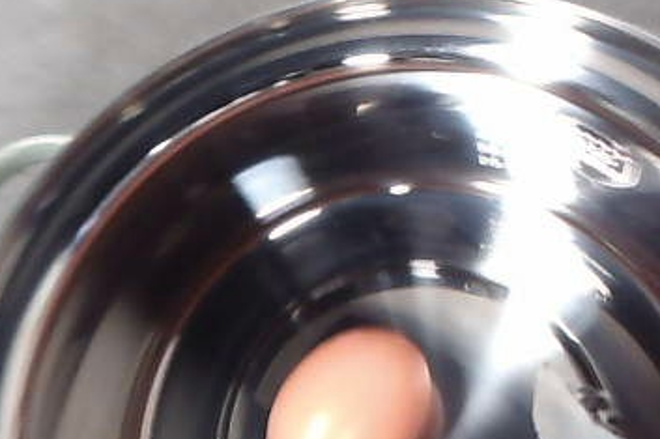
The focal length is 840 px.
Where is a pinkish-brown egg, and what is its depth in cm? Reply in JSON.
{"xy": [352, 415], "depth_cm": 25.4}
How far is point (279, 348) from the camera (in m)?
0.317
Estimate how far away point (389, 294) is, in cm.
31.4
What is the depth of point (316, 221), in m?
0.300
